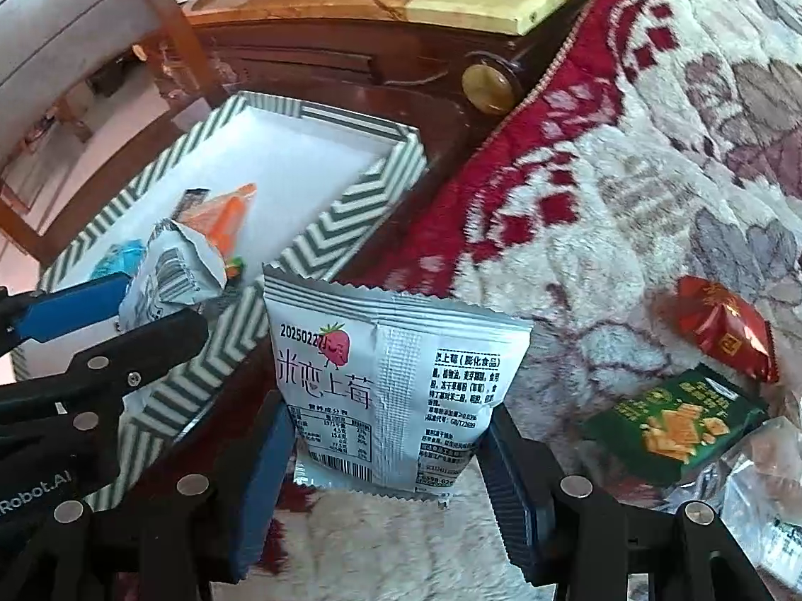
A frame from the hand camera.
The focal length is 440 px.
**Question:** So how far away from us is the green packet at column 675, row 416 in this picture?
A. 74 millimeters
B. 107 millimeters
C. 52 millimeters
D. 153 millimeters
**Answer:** D

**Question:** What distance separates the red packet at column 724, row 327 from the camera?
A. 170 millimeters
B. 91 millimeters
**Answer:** A

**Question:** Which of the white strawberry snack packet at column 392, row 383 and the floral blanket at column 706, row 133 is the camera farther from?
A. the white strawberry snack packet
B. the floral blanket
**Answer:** B

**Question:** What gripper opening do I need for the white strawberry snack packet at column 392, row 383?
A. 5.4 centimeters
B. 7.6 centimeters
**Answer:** A

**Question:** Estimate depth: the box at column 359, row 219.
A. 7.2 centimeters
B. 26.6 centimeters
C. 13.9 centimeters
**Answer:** B

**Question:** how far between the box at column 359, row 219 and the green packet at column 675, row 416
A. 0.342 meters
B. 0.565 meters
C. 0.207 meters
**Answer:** C

